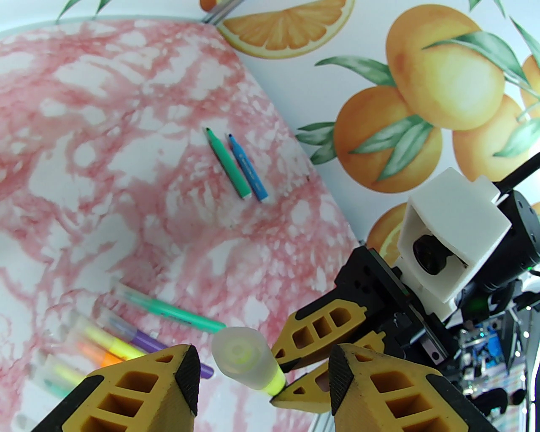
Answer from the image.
1. Which way, right or left, should the view swing so the shot moves off the yellow pen at pixel x=81, y=324 and onto the green pen at pixel x=237, y=179? Answer in JSON.
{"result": "right"}
2. From the viewpoint of someone standing in front of the camera but facing away from the lens, on which side, right or left, does the purple pen at pixel x=107, y=320 sit relative to the green pen at pixel x=237, y=179? Answer in JSON.
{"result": "left"}
3. Is the purple pen at pixel x=107, y=320's pixel x-coordinate less than half the image width? Answer in JSON.
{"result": "yes"}
4. If you ran a tape measure from the lens to each object, which of the green pen at pixel x=237, y=179 or the yellow pen at pixel x=81, y=324 would give the larger reading? Answer in JSON.
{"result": "the green pen"}
